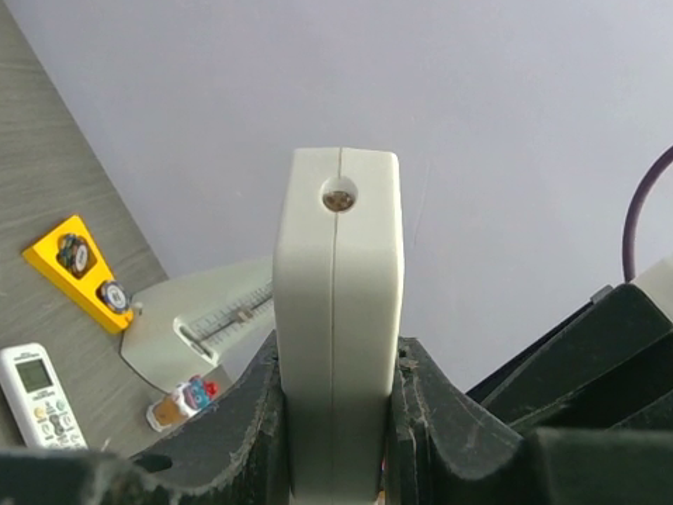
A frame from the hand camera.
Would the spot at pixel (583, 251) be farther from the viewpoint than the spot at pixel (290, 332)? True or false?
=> true
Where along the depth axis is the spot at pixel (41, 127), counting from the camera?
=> 72.4 centimetres
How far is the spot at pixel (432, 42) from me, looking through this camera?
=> 76.3 centimetres
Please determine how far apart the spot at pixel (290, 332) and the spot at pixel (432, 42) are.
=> 73.2 centimetres
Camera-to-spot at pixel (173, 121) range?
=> 82.5 centimetres
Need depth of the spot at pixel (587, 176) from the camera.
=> 77.2 centimetres
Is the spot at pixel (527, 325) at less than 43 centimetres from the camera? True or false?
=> false
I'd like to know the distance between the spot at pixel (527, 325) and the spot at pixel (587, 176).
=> 21.4 centimetres
